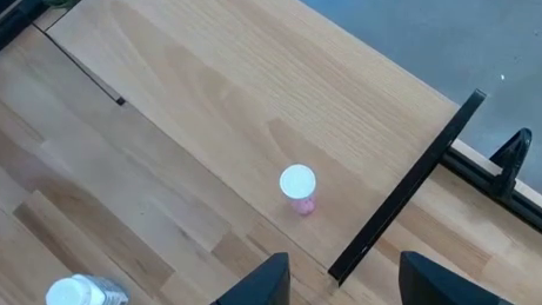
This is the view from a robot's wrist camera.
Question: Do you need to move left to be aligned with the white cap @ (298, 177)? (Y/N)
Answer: Y

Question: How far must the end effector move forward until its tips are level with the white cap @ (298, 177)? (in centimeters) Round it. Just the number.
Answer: 18

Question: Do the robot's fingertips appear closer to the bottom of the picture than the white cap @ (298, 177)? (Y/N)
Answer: Y

